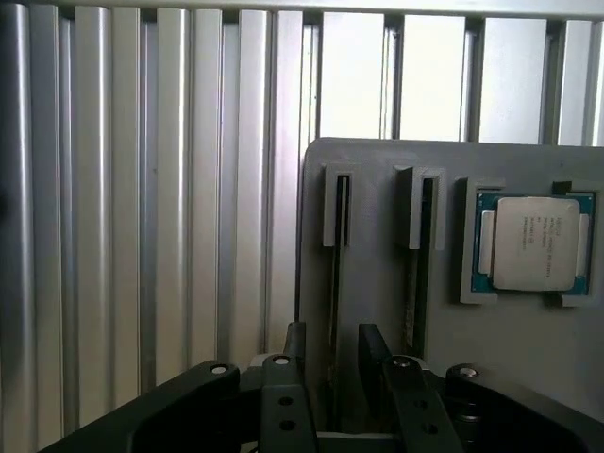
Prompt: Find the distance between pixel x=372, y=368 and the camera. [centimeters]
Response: about 12.2 cm

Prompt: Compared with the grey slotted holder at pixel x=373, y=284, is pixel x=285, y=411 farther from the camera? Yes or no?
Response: no

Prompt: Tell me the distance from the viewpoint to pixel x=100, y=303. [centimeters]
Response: about 18.8 cm

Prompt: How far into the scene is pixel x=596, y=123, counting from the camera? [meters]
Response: about 0.182 m

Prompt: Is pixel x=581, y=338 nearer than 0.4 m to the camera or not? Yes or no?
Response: yes

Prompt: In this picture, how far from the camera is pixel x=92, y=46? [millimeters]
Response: about 181 mm

